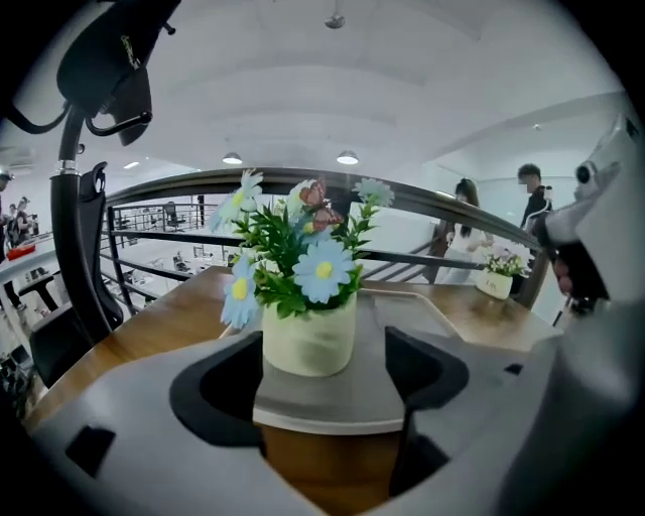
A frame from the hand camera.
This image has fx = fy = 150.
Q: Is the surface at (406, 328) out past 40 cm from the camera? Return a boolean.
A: false
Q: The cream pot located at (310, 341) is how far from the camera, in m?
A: 0.122
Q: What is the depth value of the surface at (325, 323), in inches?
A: 4.8
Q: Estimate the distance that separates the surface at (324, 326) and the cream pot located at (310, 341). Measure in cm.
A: 1.9
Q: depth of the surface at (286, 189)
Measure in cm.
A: 41.7
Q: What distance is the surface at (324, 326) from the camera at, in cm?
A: 12.1
